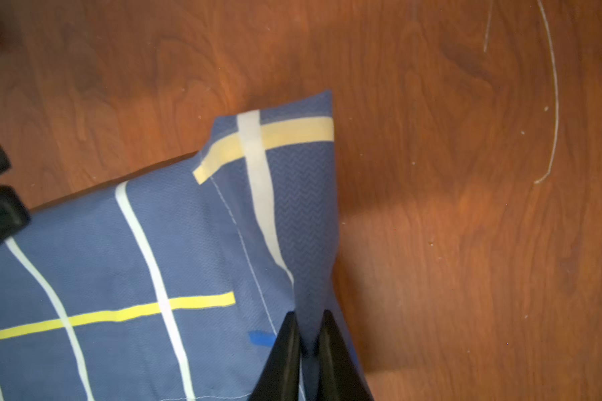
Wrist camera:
(1) Looking at this frame, should the TCP go left to align with the navy-blue cloth pillowcase seen at column 139, row 259?
Solution: Yes
(2) How far does the hand need to go straight ahead to be even with the navy-blue cloth pillowcase seen at column 139, row 259, in cm? A rough figure will do.
Solution: 7 centimetres
